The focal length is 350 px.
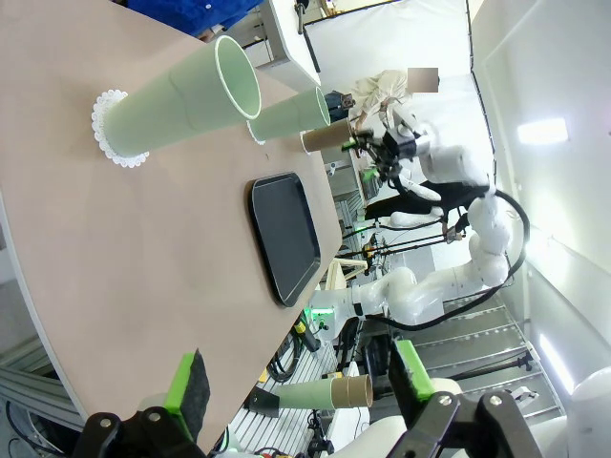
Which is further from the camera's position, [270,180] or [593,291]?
[593,291]

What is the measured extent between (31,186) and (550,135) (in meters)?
3.77

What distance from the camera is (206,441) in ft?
1.19

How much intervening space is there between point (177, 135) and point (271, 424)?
75.9 cm

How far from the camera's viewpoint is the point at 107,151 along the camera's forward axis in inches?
12.63

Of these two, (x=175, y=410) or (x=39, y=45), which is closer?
(x=175, y=410)

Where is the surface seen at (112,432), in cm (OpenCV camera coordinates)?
(-5.3, 5.5, 7.6)

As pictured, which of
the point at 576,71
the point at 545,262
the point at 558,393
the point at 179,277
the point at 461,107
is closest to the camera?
the point at 179,277

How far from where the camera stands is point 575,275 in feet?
8.34

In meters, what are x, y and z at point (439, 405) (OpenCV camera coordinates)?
(0.046, 0.056, 0.099)

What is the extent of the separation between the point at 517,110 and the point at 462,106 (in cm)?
75.5

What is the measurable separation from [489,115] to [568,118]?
5.340 feet

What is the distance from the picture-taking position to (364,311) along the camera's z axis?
111.3 centimetres

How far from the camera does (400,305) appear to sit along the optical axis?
1.04 metres

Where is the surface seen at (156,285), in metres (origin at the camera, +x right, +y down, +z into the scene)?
(-0.161, 0.055, 0.361)

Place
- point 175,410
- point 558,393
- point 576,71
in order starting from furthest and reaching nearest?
point 558,393, point 576,71, point 175,410

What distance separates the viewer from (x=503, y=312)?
143.72 inches

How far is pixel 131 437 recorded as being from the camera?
0.270ft

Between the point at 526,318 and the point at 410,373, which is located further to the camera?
the point at 526,318

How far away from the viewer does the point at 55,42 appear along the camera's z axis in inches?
9.94

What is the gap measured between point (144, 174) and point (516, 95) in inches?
163.94

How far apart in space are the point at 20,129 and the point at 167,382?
11.52 inches

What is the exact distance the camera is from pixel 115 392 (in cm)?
26.4
